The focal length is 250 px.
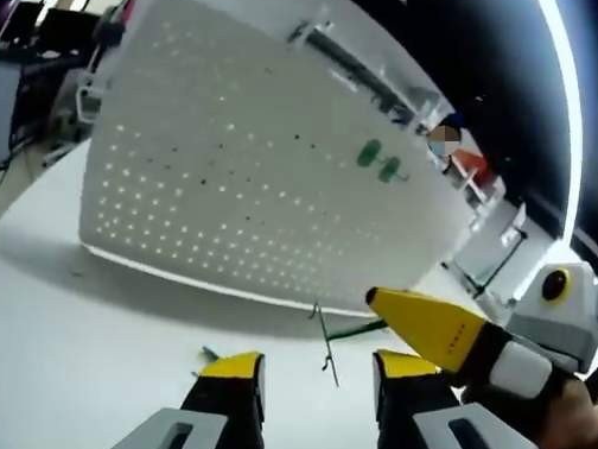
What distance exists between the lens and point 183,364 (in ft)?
0.865

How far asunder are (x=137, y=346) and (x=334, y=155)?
1.179 ft

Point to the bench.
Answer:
[63,348]

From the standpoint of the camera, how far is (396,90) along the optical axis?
219.9 cm

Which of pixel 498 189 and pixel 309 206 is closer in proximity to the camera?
pixel 309 206

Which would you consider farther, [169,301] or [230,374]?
[169,301]

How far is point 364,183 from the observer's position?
0.366 metres

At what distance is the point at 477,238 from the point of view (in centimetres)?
414.7

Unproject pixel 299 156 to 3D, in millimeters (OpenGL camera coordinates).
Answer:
(0, 87, -314)

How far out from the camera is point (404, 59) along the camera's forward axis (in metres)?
2.508

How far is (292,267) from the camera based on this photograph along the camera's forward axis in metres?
0.425

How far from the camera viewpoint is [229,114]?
0.261 meters

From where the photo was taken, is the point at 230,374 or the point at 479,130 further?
the point at 479,130

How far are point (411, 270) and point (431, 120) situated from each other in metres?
2.619

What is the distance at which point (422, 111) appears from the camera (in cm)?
233.3

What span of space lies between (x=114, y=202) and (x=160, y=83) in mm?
164

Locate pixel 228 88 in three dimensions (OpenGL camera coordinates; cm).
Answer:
(-8.0, 15.0, -24.3)

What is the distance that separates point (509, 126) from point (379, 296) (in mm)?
3918
